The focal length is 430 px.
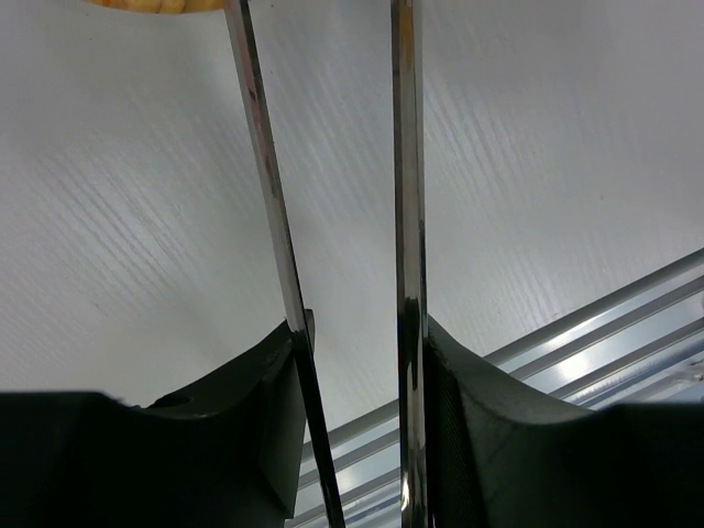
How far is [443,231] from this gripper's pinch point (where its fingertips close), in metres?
0.075

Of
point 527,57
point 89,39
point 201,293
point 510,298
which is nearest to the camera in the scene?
point 89,39

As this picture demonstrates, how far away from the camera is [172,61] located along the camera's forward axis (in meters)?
0.156

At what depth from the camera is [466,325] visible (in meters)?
0.227

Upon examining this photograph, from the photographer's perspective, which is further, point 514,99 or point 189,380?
point 189,380

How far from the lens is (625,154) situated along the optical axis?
0.652ft

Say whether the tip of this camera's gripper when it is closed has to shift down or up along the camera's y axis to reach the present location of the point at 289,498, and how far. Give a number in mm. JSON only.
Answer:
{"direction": "down", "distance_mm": 36}

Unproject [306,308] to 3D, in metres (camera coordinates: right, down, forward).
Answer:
(-0.025, 0.021, 0.208)

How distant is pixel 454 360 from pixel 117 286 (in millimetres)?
159

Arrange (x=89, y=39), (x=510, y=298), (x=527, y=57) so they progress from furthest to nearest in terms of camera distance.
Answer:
(x=510, y=298) → (x=527, y=57) → (x=89, y=39)

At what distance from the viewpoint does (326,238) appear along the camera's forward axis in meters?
0.195

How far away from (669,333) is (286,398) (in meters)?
0.254

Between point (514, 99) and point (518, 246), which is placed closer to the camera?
point (514, 99)

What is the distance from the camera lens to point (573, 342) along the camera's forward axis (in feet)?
0.798

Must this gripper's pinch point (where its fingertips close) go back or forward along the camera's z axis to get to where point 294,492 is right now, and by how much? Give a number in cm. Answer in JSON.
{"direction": "back", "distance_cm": 4.0}

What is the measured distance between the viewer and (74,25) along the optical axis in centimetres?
14.7

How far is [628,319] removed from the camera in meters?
0.242

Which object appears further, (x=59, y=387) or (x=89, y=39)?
(x=59, y=387)

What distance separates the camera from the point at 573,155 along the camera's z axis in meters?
0.195

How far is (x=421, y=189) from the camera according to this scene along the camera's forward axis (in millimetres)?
192

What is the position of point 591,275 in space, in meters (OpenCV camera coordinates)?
(0.124, 0.006, 0.226)

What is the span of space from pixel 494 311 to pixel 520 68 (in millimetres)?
117

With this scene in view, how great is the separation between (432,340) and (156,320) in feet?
0.471

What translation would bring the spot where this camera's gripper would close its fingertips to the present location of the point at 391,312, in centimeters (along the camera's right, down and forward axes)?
(1.6, 0.5, 6.8)

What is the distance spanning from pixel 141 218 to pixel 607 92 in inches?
8.15

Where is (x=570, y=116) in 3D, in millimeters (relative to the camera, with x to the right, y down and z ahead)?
(93, -65, 187)

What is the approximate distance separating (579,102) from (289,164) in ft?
0.420
